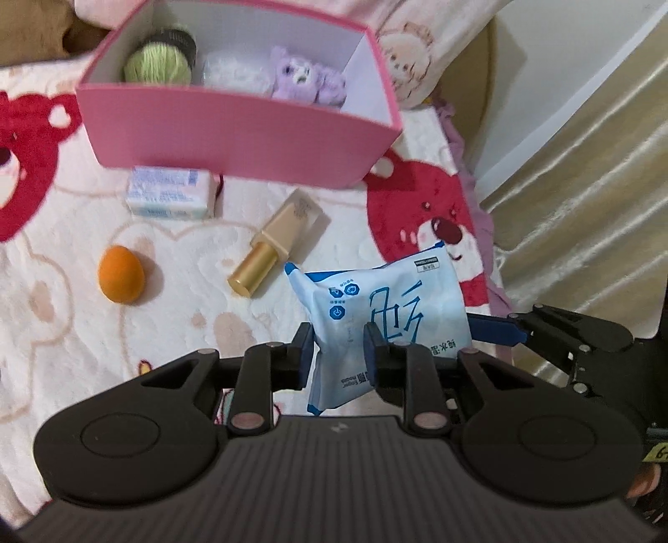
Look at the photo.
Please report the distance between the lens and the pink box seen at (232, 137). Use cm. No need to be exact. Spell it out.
Twenty-four centimetres
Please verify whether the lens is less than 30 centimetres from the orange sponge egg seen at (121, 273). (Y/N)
Y
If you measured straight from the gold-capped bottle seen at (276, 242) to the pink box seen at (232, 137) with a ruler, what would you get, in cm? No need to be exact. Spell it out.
Ten centimetres
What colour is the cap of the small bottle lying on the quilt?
Gold.
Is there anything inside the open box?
Yes, several items.
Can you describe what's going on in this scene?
A black two-jawed gripper is holding a white and blue packet above a bed-like surface covered with a bear-patterned quilt. A small bottle, an orange egg-shaped object and a little white and blue box lie on the quilt. Behind them is an open box with a few soft-looking items inside.
